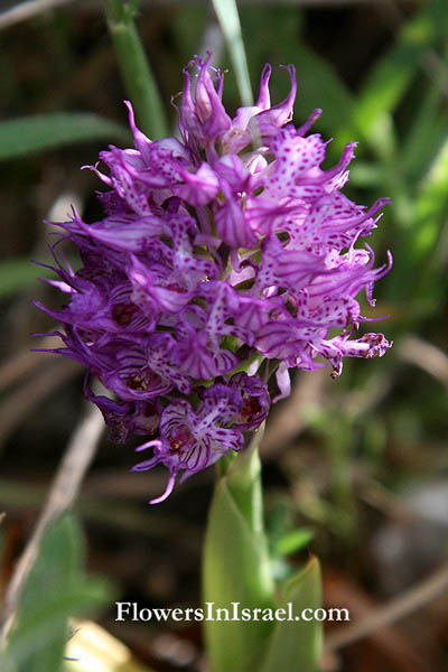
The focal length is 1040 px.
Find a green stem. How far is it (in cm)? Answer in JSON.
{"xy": [236, 566], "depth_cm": 12.0}
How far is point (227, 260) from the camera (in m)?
0.106
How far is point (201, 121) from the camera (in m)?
0.108
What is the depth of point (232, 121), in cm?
11.0
